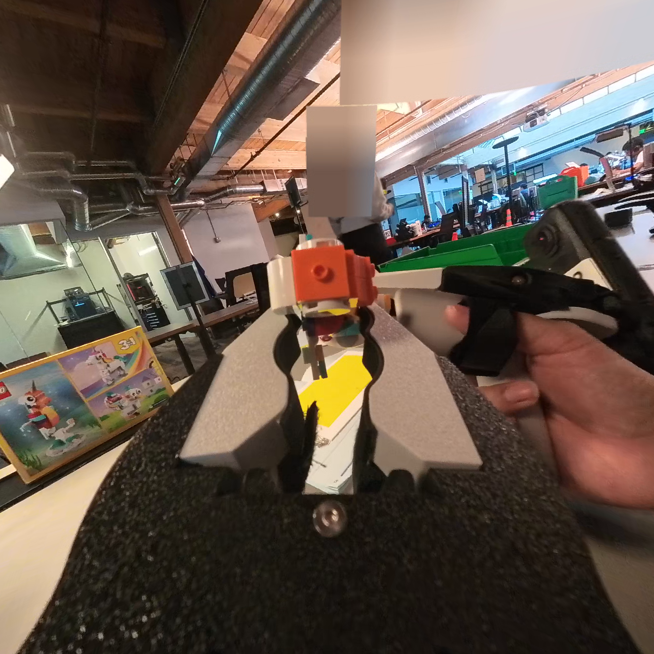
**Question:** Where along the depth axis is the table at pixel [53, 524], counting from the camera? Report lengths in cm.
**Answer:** 26.1

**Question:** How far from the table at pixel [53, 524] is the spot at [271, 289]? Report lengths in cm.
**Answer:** 35.4

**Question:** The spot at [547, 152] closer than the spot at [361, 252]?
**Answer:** No.

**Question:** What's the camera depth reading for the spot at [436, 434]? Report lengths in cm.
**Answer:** 6.8

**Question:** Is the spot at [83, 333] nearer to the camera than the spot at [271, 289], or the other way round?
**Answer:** spot at [271, 289]

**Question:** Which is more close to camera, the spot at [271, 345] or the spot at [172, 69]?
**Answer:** spot at [271, 345]

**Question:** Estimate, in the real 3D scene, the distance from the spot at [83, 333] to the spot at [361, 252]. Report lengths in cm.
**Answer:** 273.4

